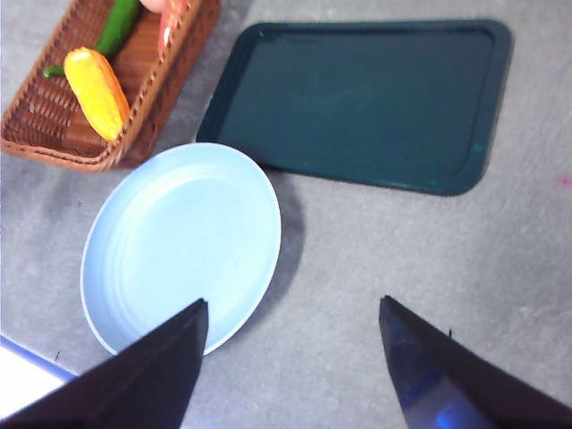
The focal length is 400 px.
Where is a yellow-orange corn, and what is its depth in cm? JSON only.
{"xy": [90, 75], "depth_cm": 42.5}
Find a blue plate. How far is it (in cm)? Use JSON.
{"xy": [188, 230], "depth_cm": 37.9}
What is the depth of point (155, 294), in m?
0.367
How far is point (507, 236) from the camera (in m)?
0.282
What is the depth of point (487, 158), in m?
0.305
